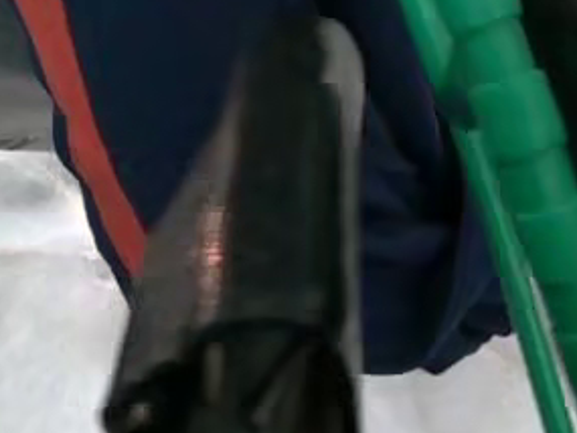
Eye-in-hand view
From where the picture was taken, the point at (x=126, y=407) is about 7 centimetres away.
The point at (x=401, y=427) sits 78 centimetres from the camera.
The photo places the point at (x=49, y=355) at a depth of 89 centimetres.
In the depth comparison of the point at (x=53, y=213) and the point at (x=476, y=389), the closer one is the point at (x=476, y=389).
The distance separating the point at (x=53, y=213) and the point at (x=63, y=407) is roughly 21 centimetres.
From the lens, the point at (x=557, y=233) is about 6 centimetres away.
